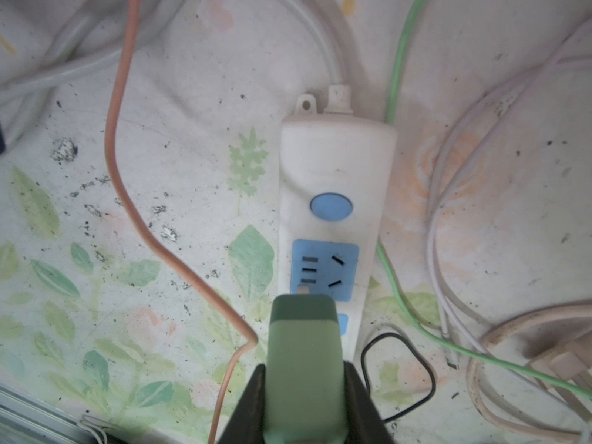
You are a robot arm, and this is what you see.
the green plug at (304,365) depth (millimetres): 79
camera-nearest of the white power strip at (335,161) and the spot at (331,412): spot at (331,412)
the spot at (107,44) distance from lens (millimetres): 129
the spot at (400,265) distance from lens (millimetres): 158
the spot at (225,328) depth from viewpoint (millimetres): 189
